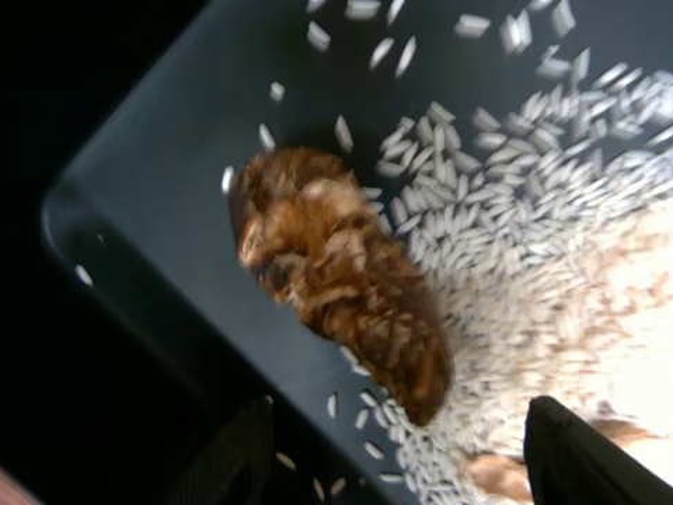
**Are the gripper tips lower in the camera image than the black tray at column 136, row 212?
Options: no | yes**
yes

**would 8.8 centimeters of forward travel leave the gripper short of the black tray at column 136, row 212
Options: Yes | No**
No

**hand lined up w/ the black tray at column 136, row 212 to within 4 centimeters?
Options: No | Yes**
No

